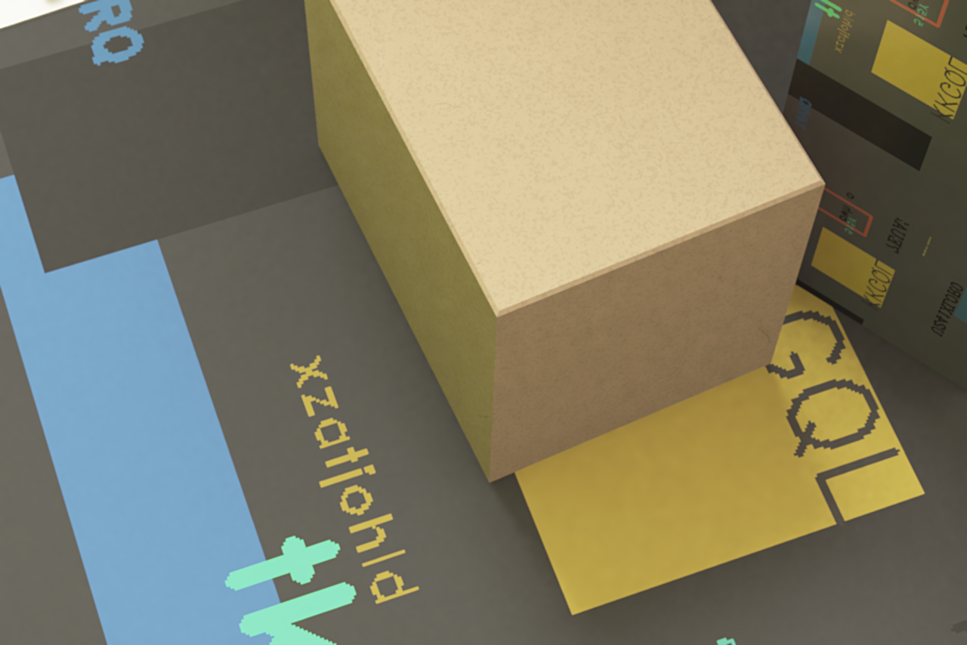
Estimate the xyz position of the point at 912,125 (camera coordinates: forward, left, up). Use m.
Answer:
(0.443, -0.088, 0.041)

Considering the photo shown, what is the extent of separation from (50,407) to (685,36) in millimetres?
172

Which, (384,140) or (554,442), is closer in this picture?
(384,140)

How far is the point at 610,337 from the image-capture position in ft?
1.496

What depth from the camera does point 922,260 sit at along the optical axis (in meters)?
0.479

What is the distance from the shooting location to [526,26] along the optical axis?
454 millimetres

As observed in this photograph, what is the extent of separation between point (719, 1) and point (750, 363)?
10.8 cm

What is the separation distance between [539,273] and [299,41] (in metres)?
0.152

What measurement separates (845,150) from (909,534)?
0.092 meters

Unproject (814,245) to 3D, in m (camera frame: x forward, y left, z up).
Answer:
(0.502, -0.077, 0.018)

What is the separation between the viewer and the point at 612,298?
17.30 inches

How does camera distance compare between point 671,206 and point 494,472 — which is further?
point 494,472

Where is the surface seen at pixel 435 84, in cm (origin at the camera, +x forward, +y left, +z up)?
(44.7, 1.0, 4.9)

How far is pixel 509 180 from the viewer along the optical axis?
17.17 inches

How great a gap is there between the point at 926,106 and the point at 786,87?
11.5cm

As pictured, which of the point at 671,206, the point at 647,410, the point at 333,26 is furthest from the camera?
the point at 647,410

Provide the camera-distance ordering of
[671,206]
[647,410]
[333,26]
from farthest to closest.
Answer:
1. [647,410]
2. [333,26]
3. [671,206]

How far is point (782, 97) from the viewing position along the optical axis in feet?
1.794

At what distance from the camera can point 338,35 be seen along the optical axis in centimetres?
46.3

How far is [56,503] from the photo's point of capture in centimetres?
49.3

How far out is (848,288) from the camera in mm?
507

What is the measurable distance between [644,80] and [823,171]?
0.053m
